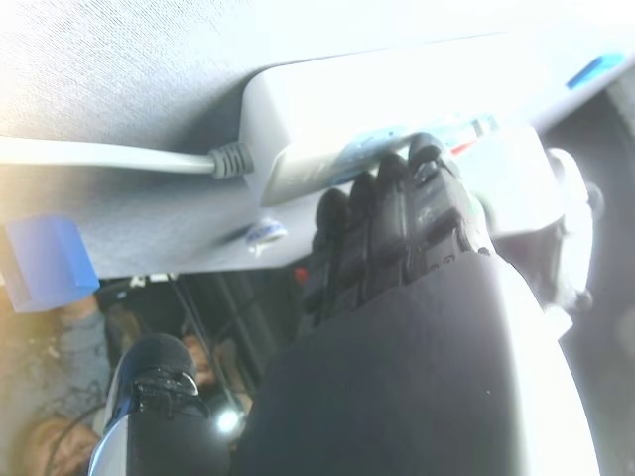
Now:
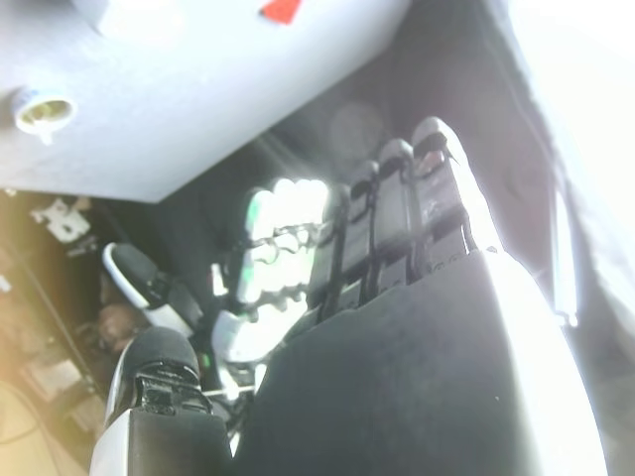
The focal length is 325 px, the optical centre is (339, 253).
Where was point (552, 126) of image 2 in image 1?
out of view
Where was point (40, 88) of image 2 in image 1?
[267, 221]
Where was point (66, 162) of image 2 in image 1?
[249, 254]
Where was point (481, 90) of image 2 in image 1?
[622, 220]
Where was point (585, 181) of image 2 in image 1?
out of view
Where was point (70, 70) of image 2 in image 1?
[292, 209]
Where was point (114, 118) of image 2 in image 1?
[296, 228]
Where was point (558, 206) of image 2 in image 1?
out of view
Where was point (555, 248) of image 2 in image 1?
out of view
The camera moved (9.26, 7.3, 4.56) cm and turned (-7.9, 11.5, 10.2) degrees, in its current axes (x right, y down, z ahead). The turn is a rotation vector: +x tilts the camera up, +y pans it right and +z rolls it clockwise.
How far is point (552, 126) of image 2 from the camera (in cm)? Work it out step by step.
Same point in image 1: out of view, so can't triangulate
Estimated depth ≈ 50.4 cm
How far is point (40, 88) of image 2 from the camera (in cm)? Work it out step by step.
Same point in image 1: (267, 221)
Lens distortion: too large to triangulate
Estimated depth ≈ 24.6 cm
